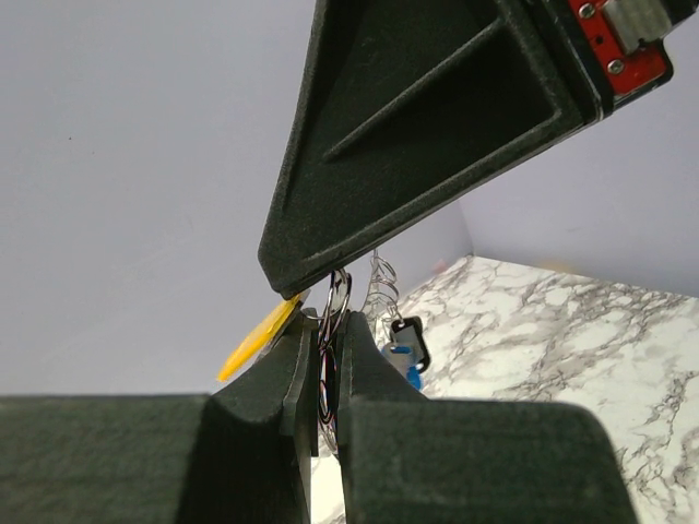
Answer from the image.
Estimate how far from the lens point 213,282 is. -> 699 millimetres
If I'm looking through this camera, how far away is point 252,111? -> 685 millimetres
Say the depth of point 196,277. -> 684 millimetres
At what distance from the camera does point 409,156 appear? -> 97 millimetres
Depth check: is point 659,207 in front of point 544,180 from the camera's point of view? -> yep
What is the distance between the camera and point 606,240? -> 710 millimetres
How far off is point 196,277 from point 213,282? -> 29 millimetres
distance point 659,207 and point 409,156 -> 683 millimetres
